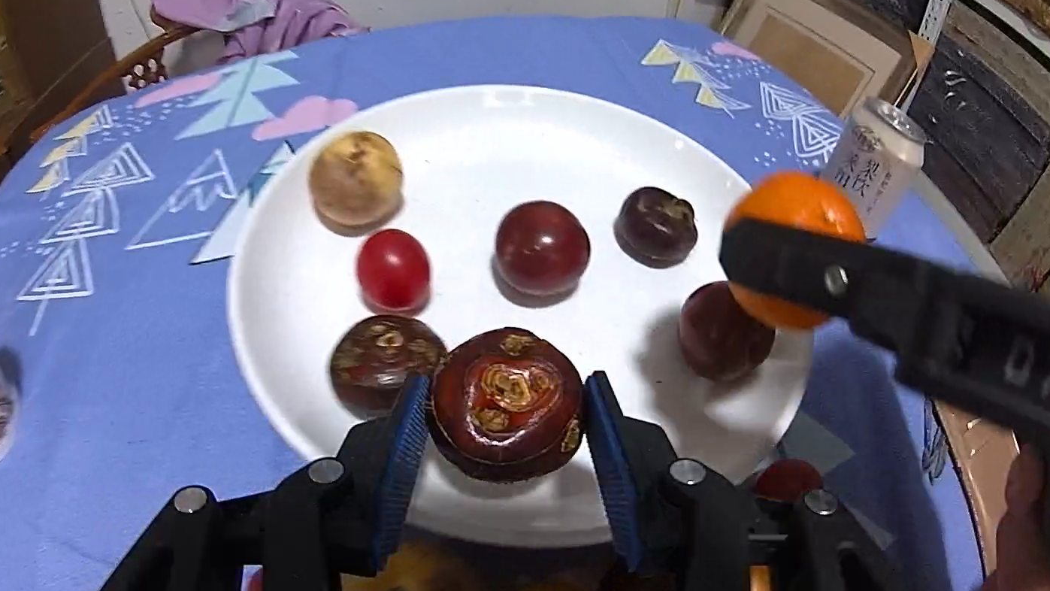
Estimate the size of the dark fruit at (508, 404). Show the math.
True size ≈ 3.6 cm
Endpoints: (432, 404), (579, 404)
Apparent size = 579 − 432 = 147 px
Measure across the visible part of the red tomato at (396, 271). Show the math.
True size ≈ 2.9 cm
Endpoints: (355, 271), (429, 271)
Apparent size = 429 − 355 = 74 px
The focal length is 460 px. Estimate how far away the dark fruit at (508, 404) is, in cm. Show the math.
Distance from the camera = focal length × true size / apparent size = 460 × 3.6 / 147 = 11.3 cm
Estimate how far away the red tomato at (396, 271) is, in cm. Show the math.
Distance from the camera = focal length × true size / apparent size = 460 × 2.9 / 74 = 18.0 cm
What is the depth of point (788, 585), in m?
0.053
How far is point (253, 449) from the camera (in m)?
0.152
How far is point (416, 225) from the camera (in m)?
0.228
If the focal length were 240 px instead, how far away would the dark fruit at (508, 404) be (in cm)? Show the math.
Distance from the camera = focal length × true size / apparent size = 240 × 3.6 / 147 = 5.9 cm
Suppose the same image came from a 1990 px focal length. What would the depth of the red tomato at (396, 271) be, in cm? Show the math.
Distance from the camera = focal length × true size / apparent size = 1990 × 2.9 / 74 = 78.0 cm
